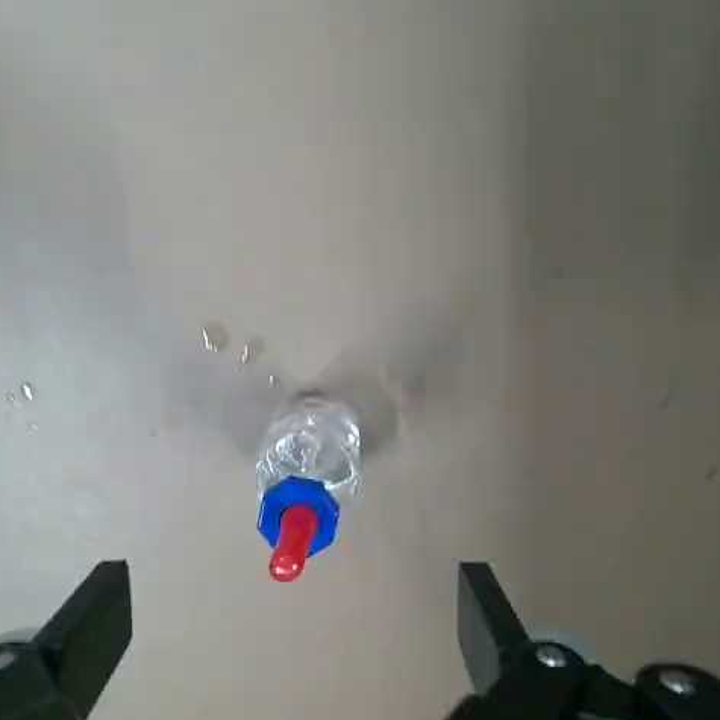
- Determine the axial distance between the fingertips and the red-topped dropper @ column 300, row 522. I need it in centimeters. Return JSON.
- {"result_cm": 8.6}
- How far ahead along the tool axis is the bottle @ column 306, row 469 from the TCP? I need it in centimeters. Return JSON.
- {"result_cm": 11.4}
